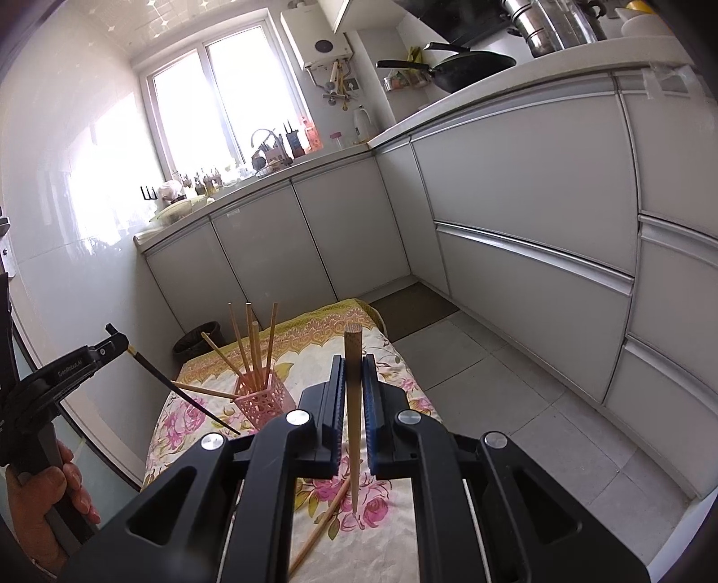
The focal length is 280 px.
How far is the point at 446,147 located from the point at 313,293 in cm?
90.5

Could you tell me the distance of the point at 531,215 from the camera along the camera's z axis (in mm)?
484

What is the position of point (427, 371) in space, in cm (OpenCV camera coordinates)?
(24.6, 25.2, 88.4)

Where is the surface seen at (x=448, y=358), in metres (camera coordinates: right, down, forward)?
(0.327, 0.212, 0.904)

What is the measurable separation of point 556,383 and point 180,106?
2.55 metres

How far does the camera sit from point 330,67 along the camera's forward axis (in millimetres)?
1346

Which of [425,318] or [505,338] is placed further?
[425,318]

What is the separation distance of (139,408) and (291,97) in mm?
1962

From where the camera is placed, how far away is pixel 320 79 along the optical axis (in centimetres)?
137.1

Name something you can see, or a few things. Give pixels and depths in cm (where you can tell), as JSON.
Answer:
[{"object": "loose wooden chopstick", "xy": [323, 525], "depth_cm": 25.4}, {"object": "light wooden chopstick", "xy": [353, 404]}, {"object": "dark chopstick", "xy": [180, 392]}, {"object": "flowered cloth", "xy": [395, 538]}, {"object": "pink basket", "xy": [265, 404], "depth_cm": 40.7}]

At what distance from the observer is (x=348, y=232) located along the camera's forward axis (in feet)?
4.17

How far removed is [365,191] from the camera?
1.22m

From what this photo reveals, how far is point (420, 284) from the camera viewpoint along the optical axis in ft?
4.78

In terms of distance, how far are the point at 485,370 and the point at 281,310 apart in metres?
0.95

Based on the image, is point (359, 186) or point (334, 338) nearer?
point (334, 338)

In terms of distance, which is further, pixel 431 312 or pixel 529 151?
pixel 431 312

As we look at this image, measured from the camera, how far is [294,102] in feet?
4.96

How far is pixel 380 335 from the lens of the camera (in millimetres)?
615
